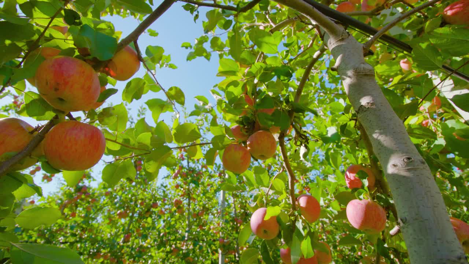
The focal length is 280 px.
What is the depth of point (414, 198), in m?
0.258
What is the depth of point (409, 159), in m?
0.273
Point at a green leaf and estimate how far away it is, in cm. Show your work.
Location: (38, 217)
Edge pixels: (14, 220), (61, 213)
Size in pixels = √((61 - 14)² + (220 - 213)²) = 48 px
True size ≈ 6.2 cm
Distance = focal length · true size / size in pixels = 280 · 6.2 / 48 = 36.2 cm
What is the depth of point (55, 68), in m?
0.309
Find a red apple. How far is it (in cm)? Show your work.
Location: (68, 84)
Edge pixels: (38, 69), (97, 98)
Size in pixels = √((97 - 38)² + (98 - 69)²) = 66 px
True size ≈ 7.6 cm
Distance = focal length · true size / size in pixels = 280 · 7.6 / 66 = 32.2 cm
